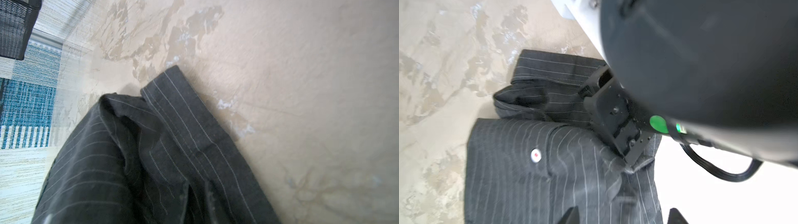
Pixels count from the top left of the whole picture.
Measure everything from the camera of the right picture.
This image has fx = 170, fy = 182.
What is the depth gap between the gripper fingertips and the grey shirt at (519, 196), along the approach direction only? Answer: 7.9 centimetres
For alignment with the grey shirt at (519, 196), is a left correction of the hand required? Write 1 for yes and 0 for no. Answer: 1
